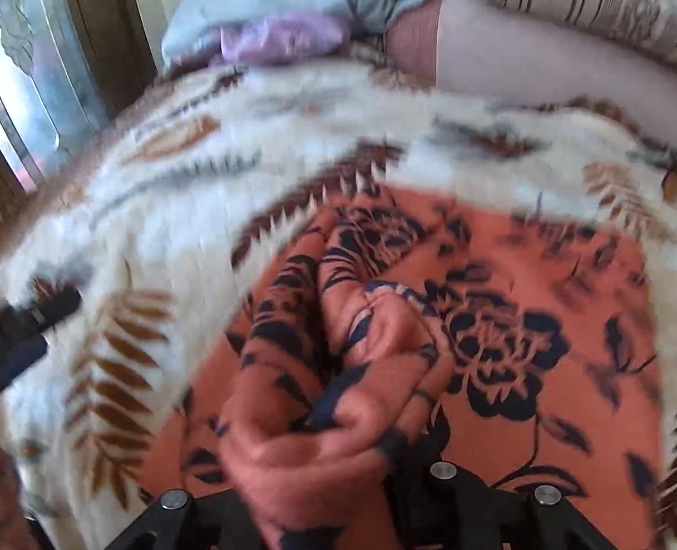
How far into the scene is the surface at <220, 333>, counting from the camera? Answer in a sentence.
Along the camera's viewing axis, the surface at <220, 333> is 0.200 m out.
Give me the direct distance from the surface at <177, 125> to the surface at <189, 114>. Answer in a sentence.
In the real scene, the surface at <177, 125> and the surface at <189, 114> are separated by 0.028 m, point to point.
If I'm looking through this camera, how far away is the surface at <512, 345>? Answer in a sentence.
The distance between the lens and the surface at <512, 345> is 0.155 m.
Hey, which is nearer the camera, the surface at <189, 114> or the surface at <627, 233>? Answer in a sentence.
Between the surface at <627, 233> and the surface at <189, 114>, the nearer to the camera turns out to be the surface at <627, 233>.
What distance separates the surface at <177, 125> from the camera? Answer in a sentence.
The estimated depth of the surface at <177, 125> from the camera is 0.397 m.
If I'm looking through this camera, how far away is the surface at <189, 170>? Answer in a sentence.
The surface at <189, 170> sits 0.316 m from the camera.
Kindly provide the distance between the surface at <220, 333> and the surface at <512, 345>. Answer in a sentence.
The surface at <220, 333> and the surface at <512, 345> are 0.166 m apart.
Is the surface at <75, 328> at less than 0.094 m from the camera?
No.
